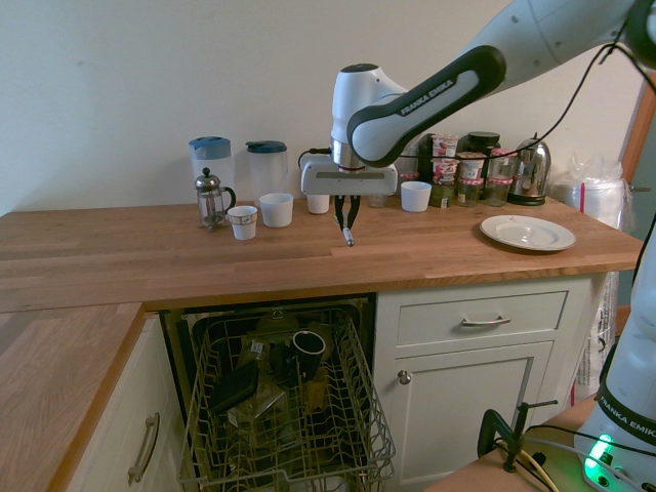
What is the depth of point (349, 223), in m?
0.934
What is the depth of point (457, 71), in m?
0.569
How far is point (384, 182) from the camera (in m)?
0.865
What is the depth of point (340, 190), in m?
0.871
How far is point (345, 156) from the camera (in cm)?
79.9
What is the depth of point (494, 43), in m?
0.555
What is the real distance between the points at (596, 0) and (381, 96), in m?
0.329
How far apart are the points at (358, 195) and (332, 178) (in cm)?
7.2
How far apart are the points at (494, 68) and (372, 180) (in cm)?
34.8
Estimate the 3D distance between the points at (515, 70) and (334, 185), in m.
0.402
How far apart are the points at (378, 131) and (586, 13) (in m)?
0.295
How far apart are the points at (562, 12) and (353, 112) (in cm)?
34.3
